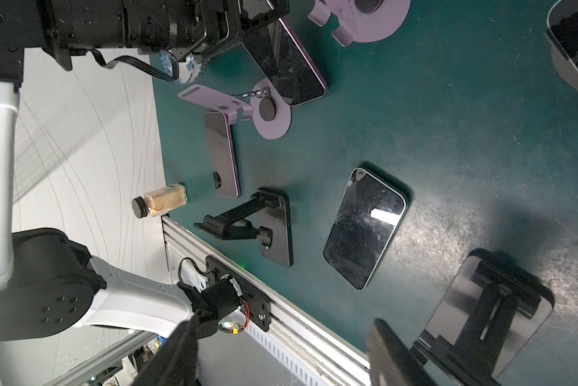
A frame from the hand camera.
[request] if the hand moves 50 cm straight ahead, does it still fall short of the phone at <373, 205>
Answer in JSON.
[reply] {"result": false}
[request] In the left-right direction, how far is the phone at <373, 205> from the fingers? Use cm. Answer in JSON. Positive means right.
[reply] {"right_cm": 11.0}
